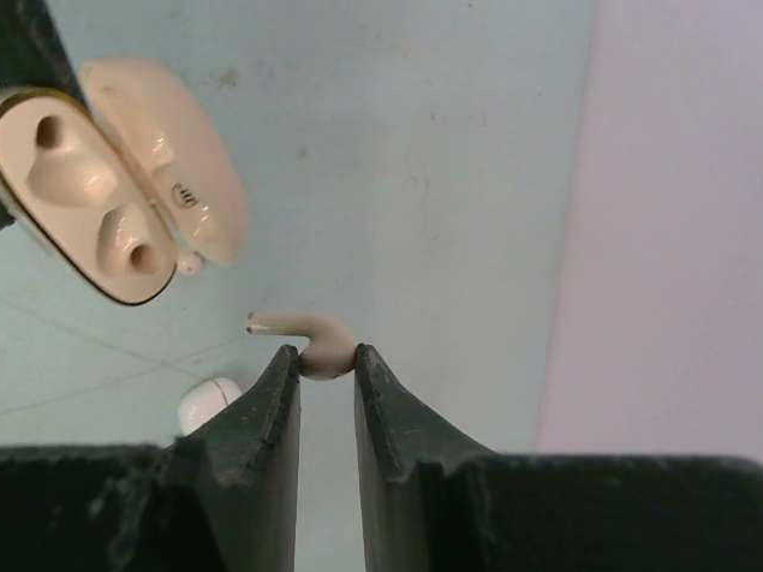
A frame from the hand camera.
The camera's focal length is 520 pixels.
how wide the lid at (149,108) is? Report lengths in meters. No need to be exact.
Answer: 0.02 meters.
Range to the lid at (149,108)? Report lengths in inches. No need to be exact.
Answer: 4 inches.
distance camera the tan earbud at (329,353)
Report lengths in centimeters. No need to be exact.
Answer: 14 centimeters.
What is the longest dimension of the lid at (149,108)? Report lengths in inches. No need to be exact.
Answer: 2 inches.
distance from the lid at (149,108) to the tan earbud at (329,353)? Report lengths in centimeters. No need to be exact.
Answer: 7 centimeters.
